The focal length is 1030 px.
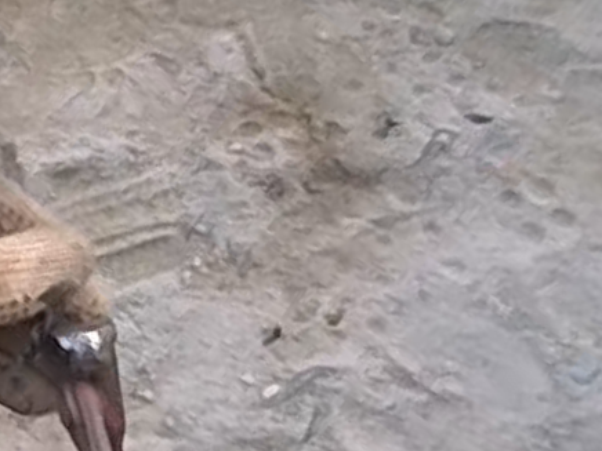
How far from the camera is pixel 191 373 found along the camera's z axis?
735mm

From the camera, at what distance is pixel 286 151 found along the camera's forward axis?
831 millimetres

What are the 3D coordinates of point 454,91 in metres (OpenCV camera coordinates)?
(0.125, -0.111, 0.869)

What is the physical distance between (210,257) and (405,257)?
0.484ft

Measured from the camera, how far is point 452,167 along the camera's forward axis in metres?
0.836

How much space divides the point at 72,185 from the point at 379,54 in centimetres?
28.5

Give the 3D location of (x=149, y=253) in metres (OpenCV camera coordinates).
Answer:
(-0.114, 0.021, 0.775)

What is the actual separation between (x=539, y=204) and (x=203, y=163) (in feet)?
0.850

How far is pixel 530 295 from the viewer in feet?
2.601

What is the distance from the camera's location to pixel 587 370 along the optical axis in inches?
30.21

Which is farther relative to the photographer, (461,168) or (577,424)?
(461,168)

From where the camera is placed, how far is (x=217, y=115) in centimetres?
83.8

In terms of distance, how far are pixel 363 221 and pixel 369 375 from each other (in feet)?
0.409

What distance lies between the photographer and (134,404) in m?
0.722

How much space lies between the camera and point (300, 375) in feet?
2.458

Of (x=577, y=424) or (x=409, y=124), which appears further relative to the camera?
(x=409, y=124)

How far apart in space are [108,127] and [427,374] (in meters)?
0.306

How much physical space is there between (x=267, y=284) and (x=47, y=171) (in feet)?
0.623

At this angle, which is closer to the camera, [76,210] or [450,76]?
[76,210]

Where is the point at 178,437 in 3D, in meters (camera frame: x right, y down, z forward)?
(-0.084, 0.145, 0.716)

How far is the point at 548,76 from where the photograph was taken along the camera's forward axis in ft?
2.889
